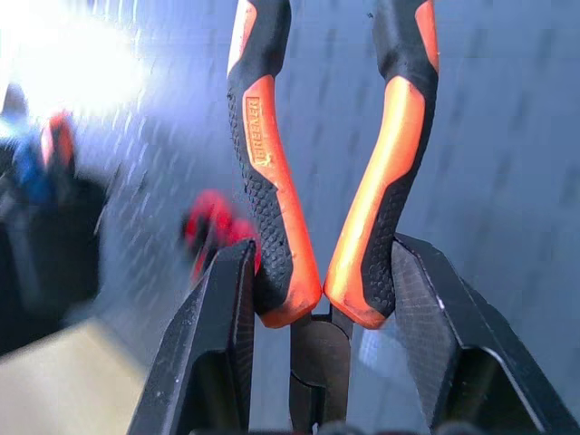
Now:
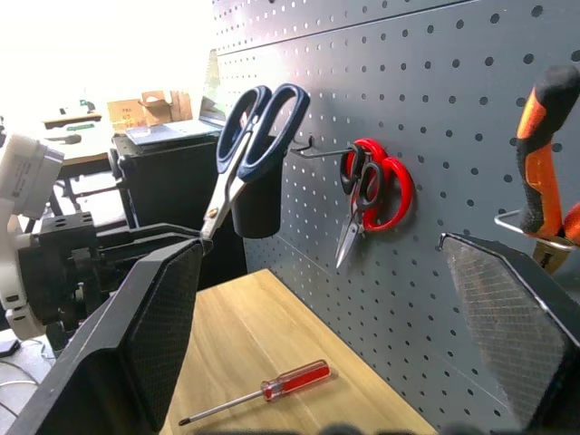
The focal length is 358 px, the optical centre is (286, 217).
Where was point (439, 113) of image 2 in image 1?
hidden
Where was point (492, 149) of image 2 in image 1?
hidden
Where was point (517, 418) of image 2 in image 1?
on the gripper
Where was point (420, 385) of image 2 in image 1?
out of view
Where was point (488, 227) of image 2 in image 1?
hidden
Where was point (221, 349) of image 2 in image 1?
out of view
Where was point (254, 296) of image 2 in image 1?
[65, 380]
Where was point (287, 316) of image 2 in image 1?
[111, 405]
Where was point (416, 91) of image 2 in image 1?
hidden
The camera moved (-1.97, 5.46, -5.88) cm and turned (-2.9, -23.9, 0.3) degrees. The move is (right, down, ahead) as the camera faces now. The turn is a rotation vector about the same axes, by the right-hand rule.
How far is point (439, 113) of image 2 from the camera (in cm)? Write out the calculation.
Match in image 1: hidden, so can't triangulate
Depth ≈ 25.7 cm
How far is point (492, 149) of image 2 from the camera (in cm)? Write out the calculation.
Match in image 1: hidden, so can't triangulate
Depth ≈ 23.0 cm
